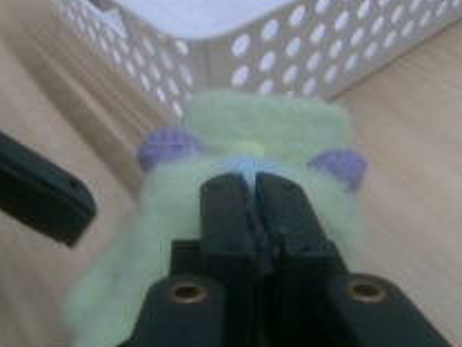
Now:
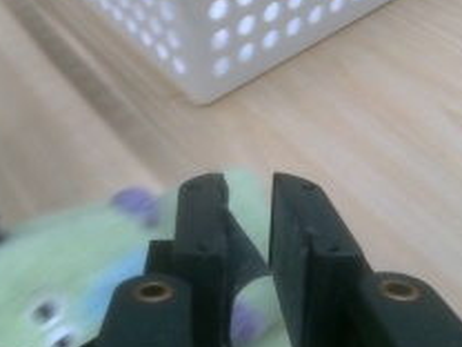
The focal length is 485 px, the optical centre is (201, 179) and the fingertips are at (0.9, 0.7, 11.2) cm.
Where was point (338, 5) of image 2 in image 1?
[352, 64]
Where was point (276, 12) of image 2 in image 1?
[294, 74]
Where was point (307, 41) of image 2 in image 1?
[321, 97]
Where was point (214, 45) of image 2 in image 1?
[234, 107]
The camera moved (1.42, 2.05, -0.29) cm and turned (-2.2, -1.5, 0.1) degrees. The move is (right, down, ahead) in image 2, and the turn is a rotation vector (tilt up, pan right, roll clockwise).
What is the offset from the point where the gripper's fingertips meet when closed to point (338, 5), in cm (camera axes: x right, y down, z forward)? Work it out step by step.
Same point in image 1: (352, 64)
Lens distortion: small
With the camera's turn undone = (352, 64) rotated by (2.2, 1.5, -0.1) degrees = (367, 43)
Shift in y = 43 - 5 = 38 px
Pixels from centre = 43 - 179 = -136 px
Depth = (focal length × move down - pixels from centre × move ahead) / shift = (485 × 2.05 - (-136) × (-0.29)) / 38 = (994.25 - 39.44) / 38 = 954.81 / 38 = 25.1 cm
Right of the camera = (x - centre x) × depth / focal length = (338 - 201) × 25.1 / 485 = 7.1 cm
Down from the camera = (y - centre y) × depth / focal length = (5 - 179) × 25.1 / 485 = -9.0 cm
Offset = (right, down, depth) - fingertips = (7.1, -9.0, 25.1) - (0.9, 0.7, 11.2) = (6.2, -9.7, 13.9) cm
Between the fingers? no
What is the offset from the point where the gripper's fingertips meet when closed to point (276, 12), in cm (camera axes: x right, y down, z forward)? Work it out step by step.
Same point in image 1: (294, 74)
Lens distortion: small
With the camera's turn undone = (294, 74) rotated by (2.2, 1.5, -0.1) degrees = (308, 54)
Shift in y = 54 - 12 = 42 px
Pixels from centre = 54 - 179 = -125 px
Depth = (focal length × move down - pixels from centre × move ahead) / shift = (485 × 2.05 - (-125) × (-0.29)) / 42 = (994.25 - 36.25) / 42 = 958 / 42 = 22.8 cm
Right of the camera = (x - centre x) × depth / focal length = (276 - 201) × 22.8 / 485 = 3.5 cm
Down from the camera = (y - centre y) × depth / focal length = (12 - 179) × 22.8 / 485 = -7.9 cm
Offset = (right, down, depth) - fingertips = (3.5, -7.9, 22.8) - (0.9, 0.7, 11.2) = (2.6, -8.6, 11.6) cm
Between the fingers? no
